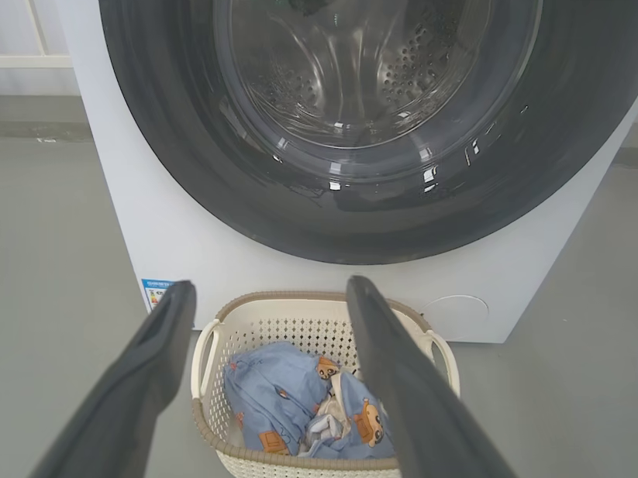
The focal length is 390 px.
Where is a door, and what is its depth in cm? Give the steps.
Location: (174, 145)
Edges: (129, 108), (628, 108)
Size in the image = 628 − 129 = 499 px
True size ≈ 45.5 cm
Distance from the camera = focal length × true size ÷ size in the image = 390 × 45.5 ÷ 499 = 35.6 cm
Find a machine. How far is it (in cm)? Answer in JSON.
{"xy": [174, 230], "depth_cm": 49.9}
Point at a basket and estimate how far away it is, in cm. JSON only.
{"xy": [243, 455], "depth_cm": 36.6}
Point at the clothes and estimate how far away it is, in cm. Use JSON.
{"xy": [267, 408], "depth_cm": 46.9}
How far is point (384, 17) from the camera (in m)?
0.388
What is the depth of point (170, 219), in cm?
48.8
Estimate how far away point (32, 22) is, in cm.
113.5
